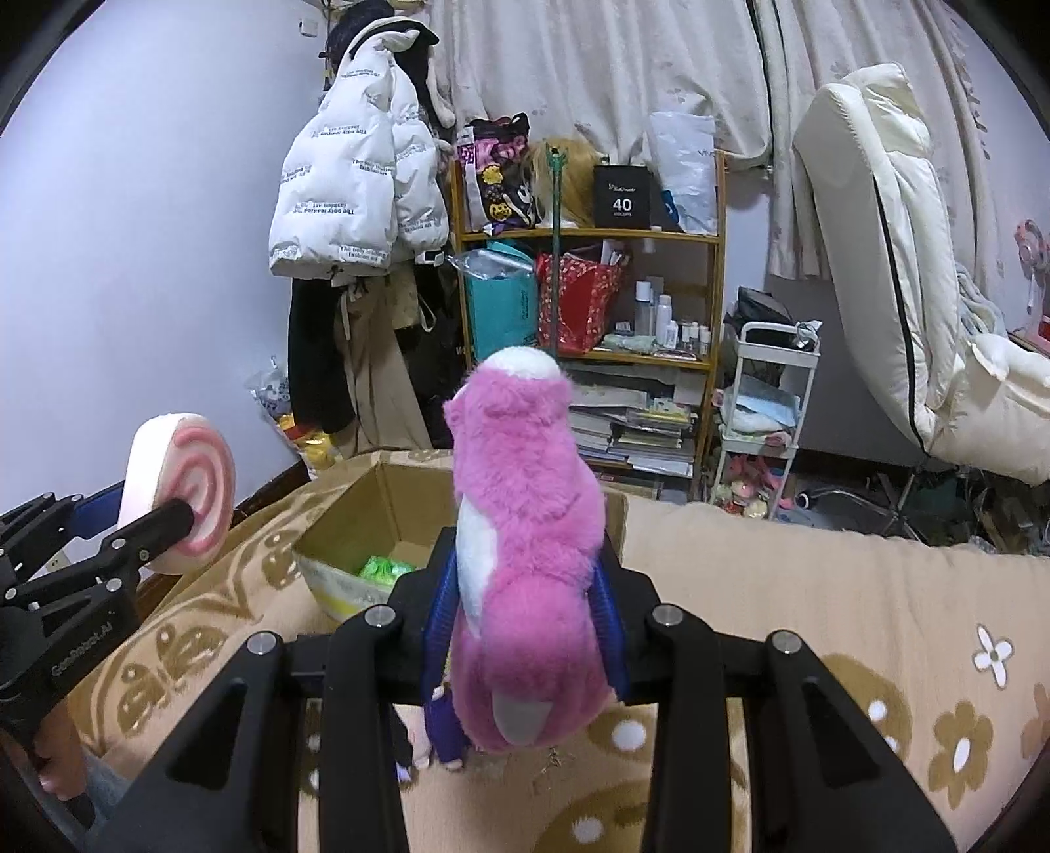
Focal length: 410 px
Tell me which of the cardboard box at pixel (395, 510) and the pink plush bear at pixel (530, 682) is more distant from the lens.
cardboard box

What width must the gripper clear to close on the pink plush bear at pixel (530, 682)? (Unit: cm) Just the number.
4

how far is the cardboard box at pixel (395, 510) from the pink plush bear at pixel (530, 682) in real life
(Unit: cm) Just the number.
36

